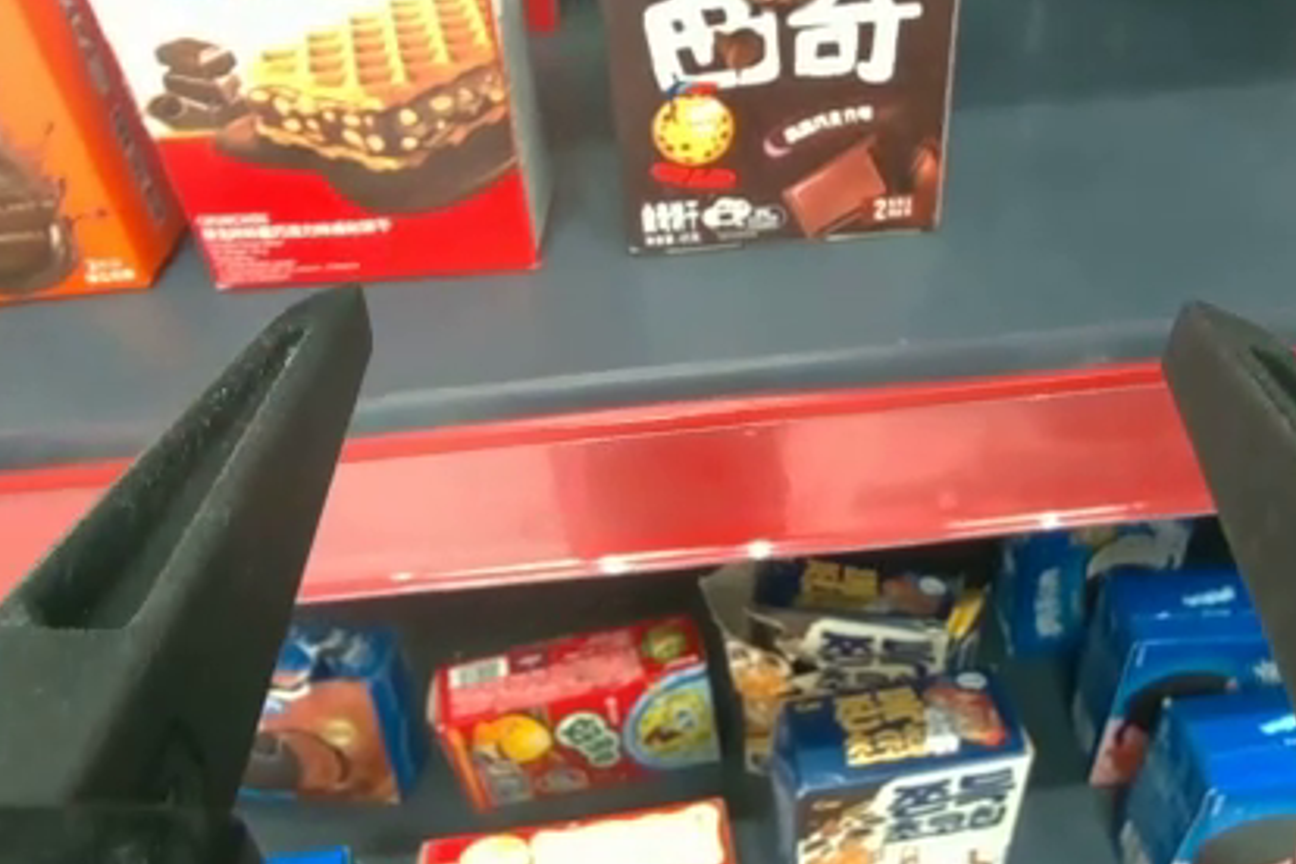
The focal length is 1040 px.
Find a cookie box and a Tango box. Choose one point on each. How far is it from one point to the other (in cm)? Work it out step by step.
Cookie box: pixel (762, 14), depth ≈ 26.0 cm
Tango box: pixel (327, 32), depth ≈ 25.7 cm
Gap across the image ≈ 10.8 cm
Depth gap = 26.0 − 25.7 = 0.3 cm
Straight-line distance = √(gap across the image² + depth gap²) = √(10.8² + 0.3²) = 10.8 cm
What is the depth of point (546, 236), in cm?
31.7
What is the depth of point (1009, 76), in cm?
39.0
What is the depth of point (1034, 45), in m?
0.410
